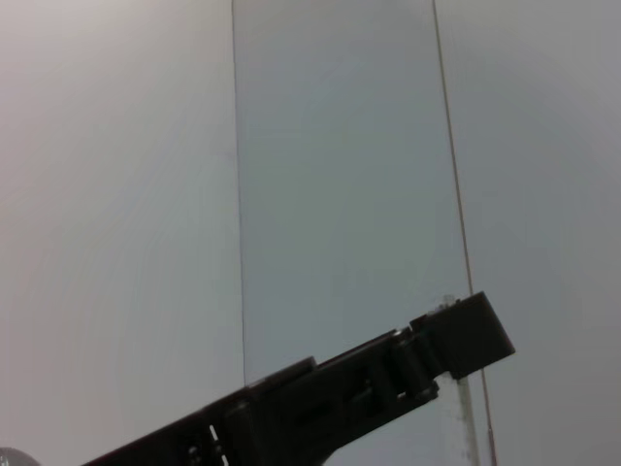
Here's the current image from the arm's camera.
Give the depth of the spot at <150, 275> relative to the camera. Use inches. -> about 30.2 in
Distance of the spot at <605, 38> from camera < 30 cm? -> no
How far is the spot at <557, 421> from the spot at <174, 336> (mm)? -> about 484 mm
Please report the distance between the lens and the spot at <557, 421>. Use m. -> about 0.457 m
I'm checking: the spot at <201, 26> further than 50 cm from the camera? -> yes
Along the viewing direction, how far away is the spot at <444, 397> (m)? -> about 0.545 m
